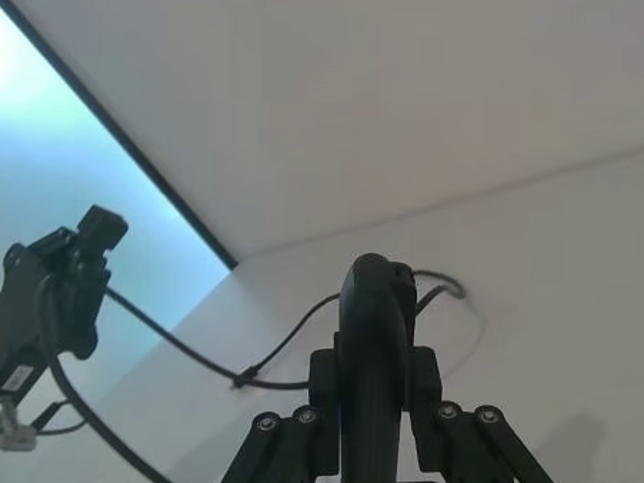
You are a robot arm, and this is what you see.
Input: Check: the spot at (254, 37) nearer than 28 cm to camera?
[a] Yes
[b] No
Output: b
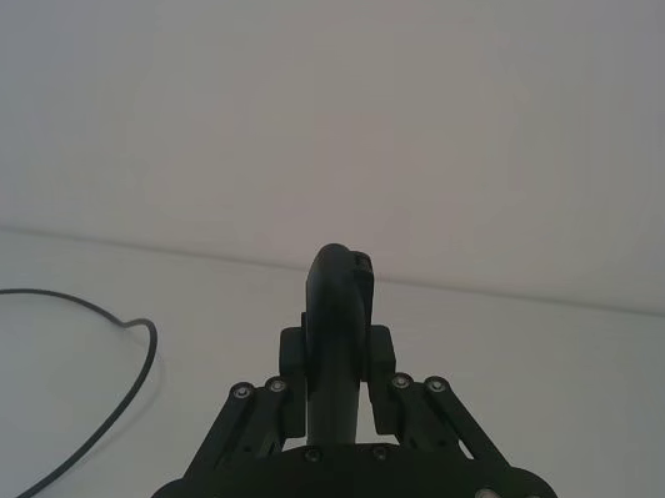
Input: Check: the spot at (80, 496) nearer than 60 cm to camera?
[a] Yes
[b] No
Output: a
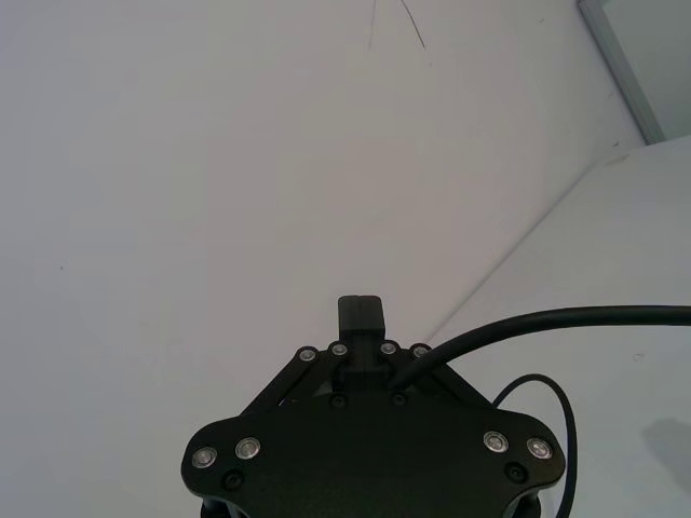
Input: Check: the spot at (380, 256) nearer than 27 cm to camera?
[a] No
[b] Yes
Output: a
